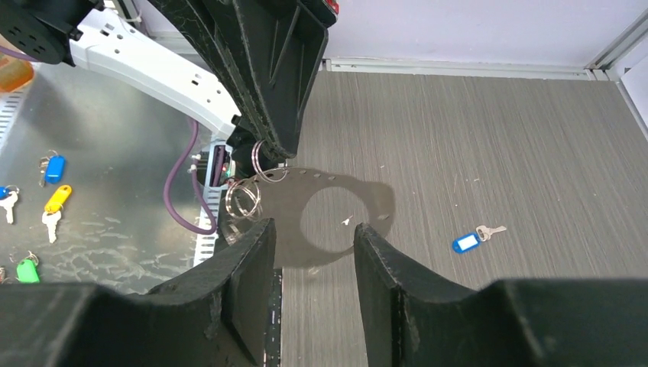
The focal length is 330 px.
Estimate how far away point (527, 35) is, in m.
0.70
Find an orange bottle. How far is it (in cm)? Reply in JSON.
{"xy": [17, 69], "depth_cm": 56.2}
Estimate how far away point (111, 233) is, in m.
0.49
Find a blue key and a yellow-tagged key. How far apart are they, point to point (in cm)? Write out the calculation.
Blue key: pixel (57, 160), depth: about 52.6 cm
Yellow-tagged key: pixel (61, 194), depth: about 50.2 cm
Gap across the image: about 5.9 cm
Depth gap = 52.6 - 50.2 = 2.4 cm
Distance = sqrt(gap across the image^2 + depth gap^2) = sqrt(5.9^2 + 2.4^2) = 6.4 cm
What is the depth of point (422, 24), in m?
0.67
